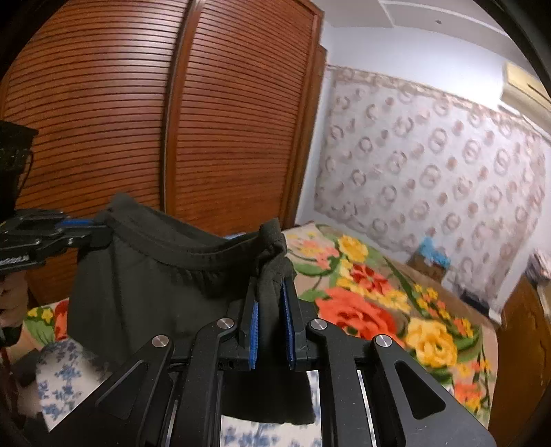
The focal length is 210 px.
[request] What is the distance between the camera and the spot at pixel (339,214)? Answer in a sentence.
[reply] From the lens, the spot at pixel (339,214) is about 2.042 m away.
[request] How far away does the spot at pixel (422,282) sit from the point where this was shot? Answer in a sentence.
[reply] Seen from the camera, the spot at pixel (422,282) lies at a depth of 0.953 m.
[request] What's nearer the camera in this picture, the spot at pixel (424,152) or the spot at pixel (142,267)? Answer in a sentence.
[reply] Measured from the camera, the closer of the spot at pixel (424,152) and the spot at pixel (142,267) is the spot at pixel (142,267).
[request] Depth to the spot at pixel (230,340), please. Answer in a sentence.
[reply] From where the picture was taken, the spot at pixel (230,340) is about 0.074 m away.
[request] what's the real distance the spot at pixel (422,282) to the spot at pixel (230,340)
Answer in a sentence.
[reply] From the spot at pixel (422,282) to the spot at pixel (230,340) it is 1.274 m.
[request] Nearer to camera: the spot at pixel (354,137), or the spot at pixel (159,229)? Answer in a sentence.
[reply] Between the spot at pixel (354,137) and the spot at pixel (159,229), the one that comes first in depth is the spot at pixel (159,229).
